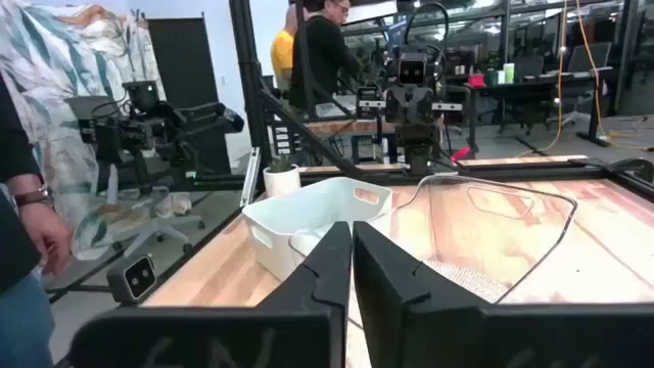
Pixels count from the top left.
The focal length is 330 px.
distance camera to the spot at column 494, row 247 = 0.462 metres.
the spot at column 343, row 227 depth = 0.100 metres.
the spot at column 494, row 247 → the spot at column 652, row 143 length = 4.269 metres.
